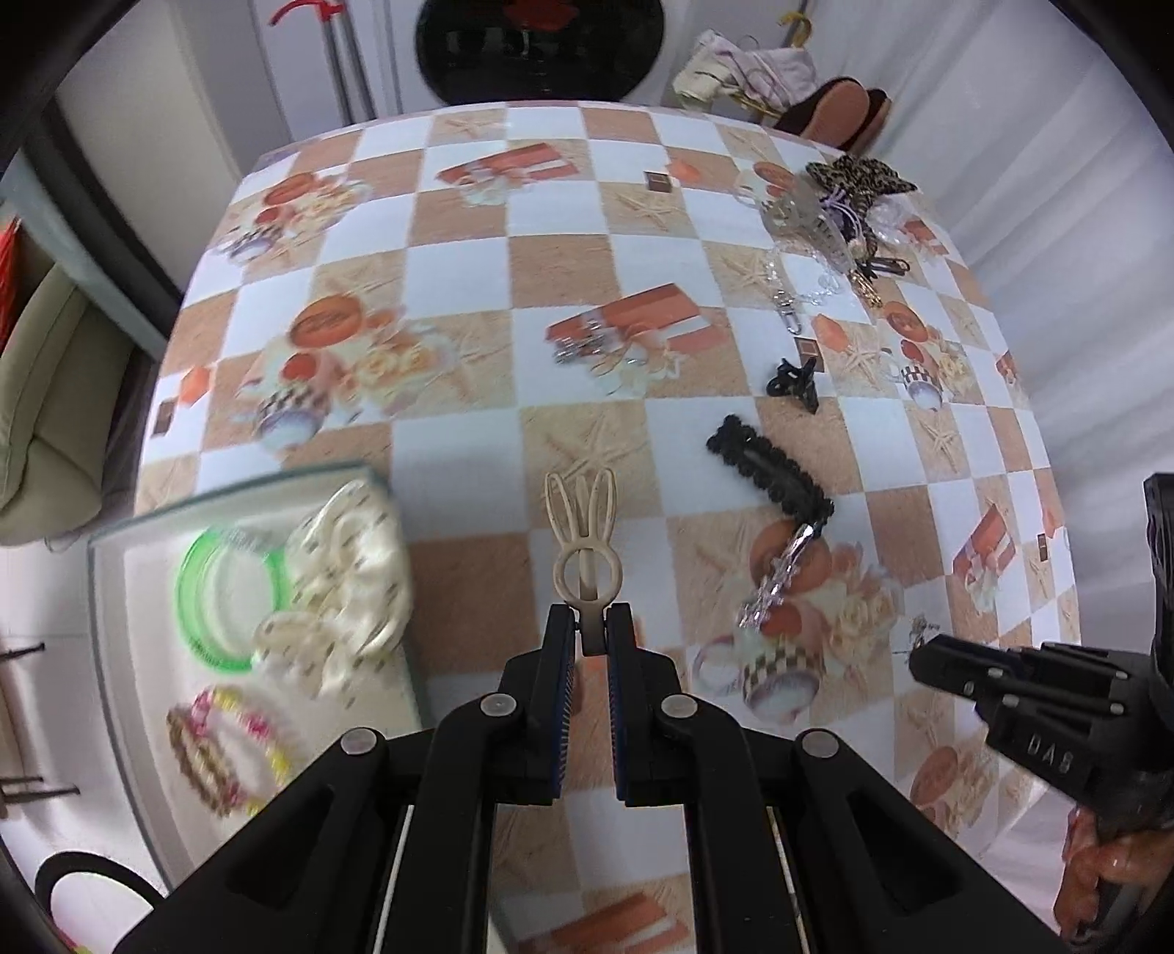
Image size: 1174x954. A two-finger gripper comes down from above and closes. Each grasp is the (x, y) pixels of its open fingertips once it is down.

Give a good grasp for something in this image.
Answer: [[789, 417], [801, 356]]

